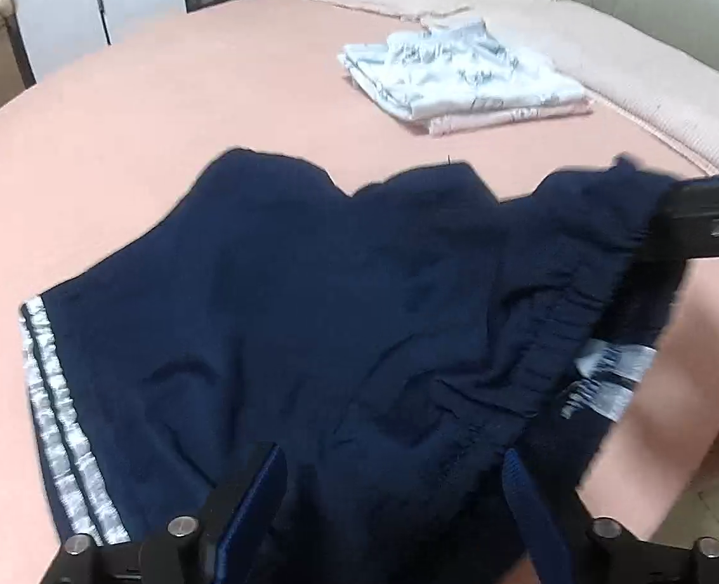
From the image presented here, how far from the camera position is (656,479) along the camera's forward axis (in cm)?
14.8

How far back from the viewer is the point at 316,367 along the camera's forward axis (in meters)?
0.174

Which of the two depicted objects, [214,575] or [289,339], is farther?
[289,339]

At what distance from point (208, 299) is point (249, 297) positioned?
0.079 ft

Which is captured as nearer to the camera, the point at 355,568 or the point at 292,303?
the point at 355,568

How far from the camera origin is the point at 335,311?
0.617 ft

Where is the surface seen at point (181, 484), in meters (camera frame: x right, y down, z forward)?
(-0.080, 0.080, 0.144)

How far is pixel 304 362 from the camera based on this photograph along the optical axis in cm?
17.6

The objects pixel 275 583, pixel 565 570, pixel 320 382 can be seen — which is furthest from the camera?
pixel 320 382

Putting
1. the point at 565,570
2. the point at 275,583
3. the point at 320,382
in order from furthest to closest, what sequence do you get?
1. the point at 320,382
2. the point at 275,583
3. the point at 565,570

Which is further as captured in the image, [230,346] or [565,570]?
[230,346]

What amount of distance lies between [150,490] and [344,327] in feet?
0.392

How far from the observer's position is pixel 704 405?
0.561 ft

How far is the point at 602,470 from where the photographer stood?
0.155 meters

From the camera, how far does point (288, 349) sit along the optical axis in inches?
7.14

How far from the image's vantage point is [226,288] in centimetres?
20.3

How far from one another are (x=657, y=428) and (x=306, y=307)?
206 mm

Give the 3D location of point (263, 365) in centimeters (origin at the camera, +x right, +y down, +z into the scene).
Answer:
(-4.5, 3.4, 17.8)

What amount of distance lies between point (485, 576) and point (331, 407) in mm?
98

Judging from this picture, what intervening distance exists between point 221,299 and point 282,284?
34mm

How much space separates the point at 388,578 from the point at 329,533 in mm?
29

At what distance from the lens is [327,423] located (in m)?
0.157

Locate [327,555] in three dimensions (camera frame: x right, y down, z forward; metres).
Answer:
(-0.014, 0.097, 0.124)
